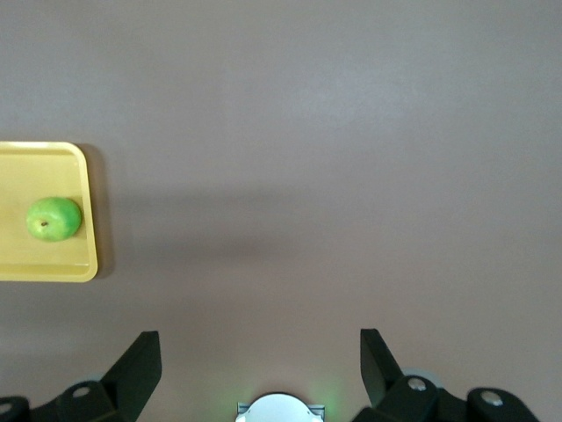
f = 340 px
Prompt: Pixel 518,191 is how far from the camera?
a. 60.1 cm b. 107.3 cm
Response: a.

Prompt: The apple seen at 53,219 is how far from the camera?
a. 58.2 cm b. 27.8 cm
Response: a.

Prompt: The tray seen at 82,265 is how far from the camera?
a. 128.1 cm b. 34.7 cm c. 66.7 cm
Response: c.

